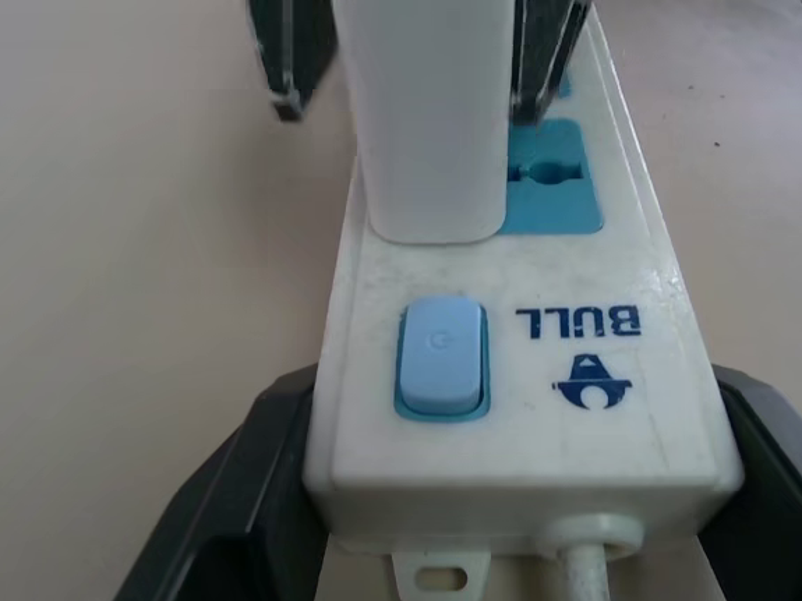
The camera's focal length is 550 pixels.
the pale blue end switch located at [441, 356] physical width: 0.01 metres
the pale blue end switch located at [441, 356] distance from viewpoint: 0.08 metres
